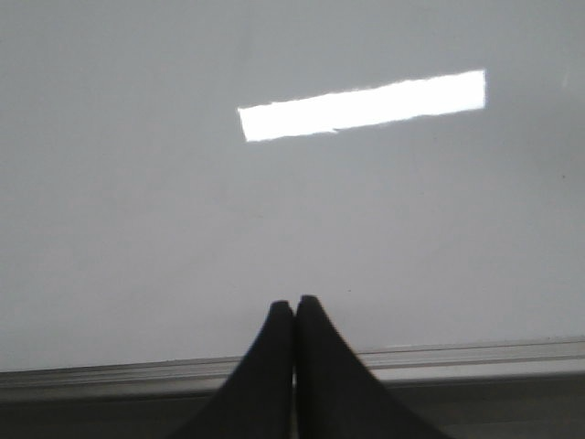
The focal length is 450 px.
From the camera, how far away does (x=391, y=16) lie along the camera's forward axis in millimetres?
309

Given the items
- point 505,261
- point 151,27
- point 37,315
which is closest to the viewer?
point 505,261

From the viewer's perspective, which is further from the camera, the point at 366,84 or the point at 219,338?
the point at 366,84

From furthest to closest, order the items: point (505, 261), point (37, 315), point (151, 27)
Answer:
point (151, 27), point (37, 315), point (505, 261)

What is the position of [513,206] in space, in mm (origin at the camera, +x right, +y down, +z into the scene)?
(130, -2, 270)

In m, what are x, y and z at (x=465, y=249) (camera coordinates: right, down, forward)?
(0.100, 0.023, 0.266)

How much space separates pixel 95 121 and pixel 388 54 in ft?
0.68

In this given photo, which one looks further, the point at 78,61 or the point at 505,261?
the point at 78,61

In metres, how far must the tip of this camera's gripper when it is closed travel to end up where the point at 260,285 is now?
0.16

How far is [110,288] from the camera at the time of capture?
288mm

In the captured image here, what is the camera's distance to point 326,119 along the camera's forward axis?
0.975 feet

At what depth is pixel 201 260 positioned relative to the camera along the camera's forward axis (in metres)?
0.28

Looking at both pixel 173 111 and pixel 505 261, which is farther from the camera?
pixel 173 111

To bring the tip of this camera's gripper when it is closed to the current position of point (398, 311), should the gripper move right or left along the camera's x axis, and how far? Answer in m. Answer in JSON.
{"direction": "right", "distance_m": 0.059}

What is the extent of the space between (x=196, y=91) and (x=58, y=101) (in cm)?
10.2

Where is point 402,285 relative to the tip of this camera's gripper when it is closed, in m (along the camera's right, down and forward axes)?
(0.062, 0.013, 0.148)

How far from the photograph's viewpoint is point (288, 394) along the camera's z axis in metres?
0.07

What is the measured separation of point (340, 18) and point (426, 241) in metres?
0.17

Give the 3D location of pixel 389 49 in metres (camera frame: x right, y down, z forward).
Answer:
(0.063, -0.108, 0.303)

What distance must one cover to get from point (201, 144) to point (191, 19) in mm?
97

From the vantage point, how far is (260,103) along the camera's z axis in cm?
30.5

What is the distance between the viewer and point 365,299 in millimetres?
267

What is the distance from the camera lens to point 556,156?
0.899ft

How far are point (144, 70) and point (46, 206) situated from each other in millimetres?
116

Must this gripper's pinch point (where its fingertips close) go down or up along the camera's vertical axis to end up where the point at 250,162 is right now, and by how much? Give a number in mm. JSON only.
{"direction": "up", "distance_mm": 63}

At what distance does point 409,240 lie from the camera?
0.27 m

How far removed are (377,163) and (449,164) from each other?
0.04 metres
